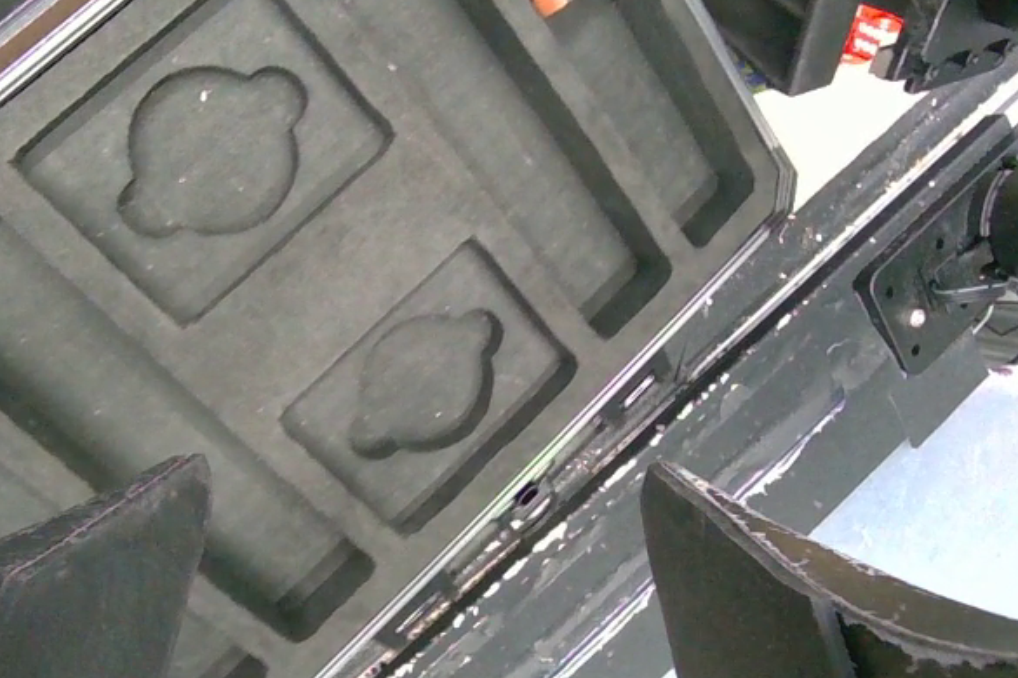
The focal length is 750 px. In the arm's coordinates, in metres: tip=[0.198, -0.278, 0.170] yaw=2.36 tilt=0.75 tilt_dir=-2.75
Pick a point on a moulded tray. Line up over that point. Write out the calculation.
Moulded tray: pixel (315, 237)
Going straight down, the gripper lands at: (328, 372)
Gap right in the image: about -0.003 m
Gap up in the image: about 0.045 m
Image right, in the arm's axes = (cos(yaw), sin(yaw)) = (cos(2.36), sin(2.36)) = (-0.710, 0.704)
Image up, in the arm's axes = (-sin(yaw), cos(yaw)) = (-0.704, -0.710)
Move = gap right * image right + gap up * image up = -0.003 * (-0.710, 0.704) + 0.045 * (-0.704, -0.710) = (-0.030, -0.034) m
New position = tip + move = (0.198, -0.278) + (-0.030, -0.034) = (0.168, -0.312) m
Distance to move = sqrt((-0.030)^2 + (-0.034)^2) = 0.045 m
Lined up to begin with (within 0.02 m)? 0.045 >= 0.02, so no
